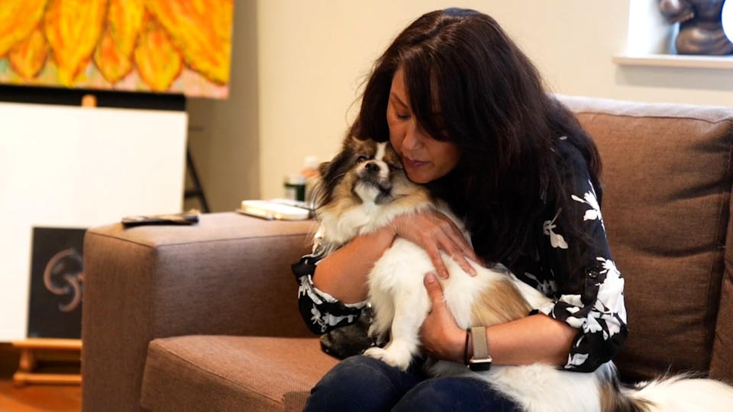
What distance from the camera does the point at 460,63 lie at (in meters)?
1.59

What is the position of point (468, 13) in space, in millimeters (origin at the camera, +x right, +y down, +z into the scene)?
(175, -331, 1649)

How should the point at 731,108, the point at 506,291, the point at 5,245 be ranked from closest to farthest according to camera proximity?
the point at 506,291
the point at 731,108
the point at 5,245

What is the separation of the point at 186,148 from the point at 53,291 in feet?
2.25

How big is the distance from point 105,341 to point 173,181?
1.08 m

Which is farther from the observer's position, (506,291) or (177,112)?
(177,112)

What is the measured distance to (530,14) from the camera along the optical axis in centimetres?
269

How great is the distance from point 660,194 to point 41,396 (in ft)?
6.88

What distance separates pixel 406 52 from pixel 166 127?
1.76 m

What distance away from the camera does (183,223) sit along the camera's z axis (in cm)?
230

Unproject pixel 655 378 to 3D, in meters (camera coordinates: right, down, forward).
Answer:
(0.56, 0.34, 1.87)

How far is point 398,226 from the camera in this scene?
176 cm

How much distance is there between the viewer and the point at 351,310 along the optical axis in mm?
1828

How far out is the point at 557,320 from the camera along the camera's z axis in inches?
62.1

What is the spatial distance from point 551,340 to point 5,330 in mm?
2137

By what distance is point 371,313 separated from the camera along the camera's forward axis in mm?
1833

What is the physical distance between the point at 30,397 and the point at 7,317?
271mm

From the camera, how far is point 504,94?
5.32 feet

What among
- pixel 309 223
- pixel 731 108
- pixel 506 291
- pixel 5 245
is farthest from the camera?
pixel 5 245

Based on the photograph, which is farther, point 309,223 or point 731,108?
point 309,223

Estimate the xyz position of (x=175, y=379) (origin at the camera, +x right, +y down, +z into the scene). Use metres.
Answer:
(-0.40, 0.36, 2.01)

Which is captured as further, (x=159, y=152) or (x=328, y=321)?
(x=159, y=152)

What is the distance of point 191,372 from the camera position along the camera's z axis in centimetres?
197
